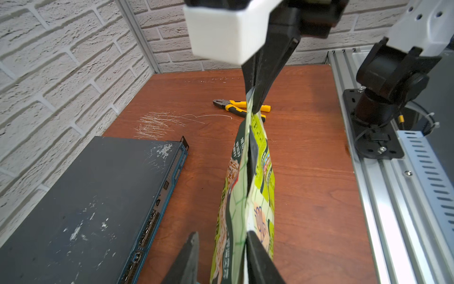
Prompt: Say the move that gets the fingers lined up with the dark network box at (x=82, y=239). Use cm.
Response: 25.5 centimeters left / 18.1 centimeters down

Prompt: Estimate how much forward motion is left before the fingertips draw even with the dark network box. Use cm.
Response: ~12.3 centimeters

